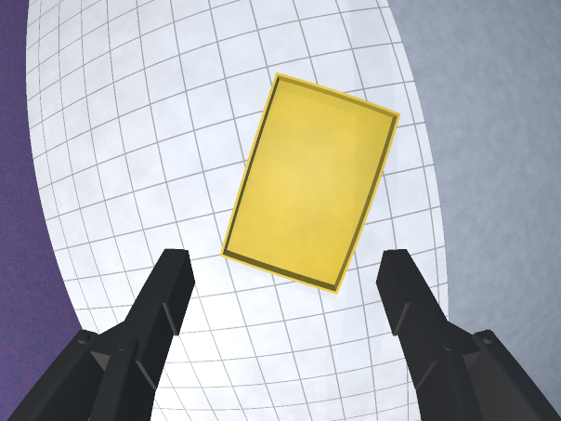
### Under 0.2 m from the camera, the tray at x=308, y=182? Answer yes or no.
No

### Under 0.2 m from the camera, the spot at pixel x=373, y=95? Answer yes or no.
No

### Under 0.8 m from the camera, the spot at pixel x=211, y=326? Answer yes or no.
Yes

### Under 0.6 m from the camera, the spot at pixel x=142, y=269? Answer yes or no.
Yes

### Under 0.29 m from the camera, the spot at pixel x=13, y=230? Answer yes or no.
No

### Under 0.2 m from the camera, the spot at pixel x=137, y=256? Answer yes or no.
No

